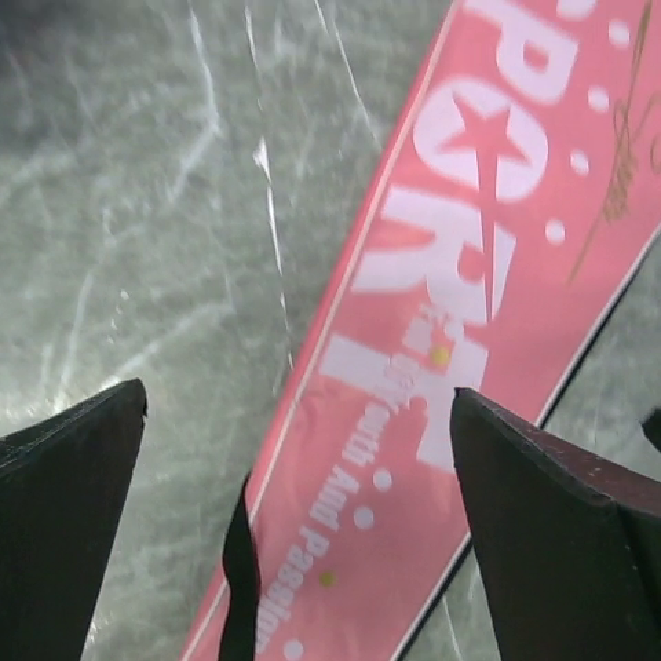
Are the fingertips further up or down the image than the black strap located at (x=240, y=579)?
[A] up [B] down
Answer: A
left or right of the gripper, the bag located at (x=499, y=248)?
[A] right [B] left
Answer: A
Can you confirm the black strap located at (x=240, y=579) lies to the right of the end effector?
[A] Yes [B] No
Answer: B
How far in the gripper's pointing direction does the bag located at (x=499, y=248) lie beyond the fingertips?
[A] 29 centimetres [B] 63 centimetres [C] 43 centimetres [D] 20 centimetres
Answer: D
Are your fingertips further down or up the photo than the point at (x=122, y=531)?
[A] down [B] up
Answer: B
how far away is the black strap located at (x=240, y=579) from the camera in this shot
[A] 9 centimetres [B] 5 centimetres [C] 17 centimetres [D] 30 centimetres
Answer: D
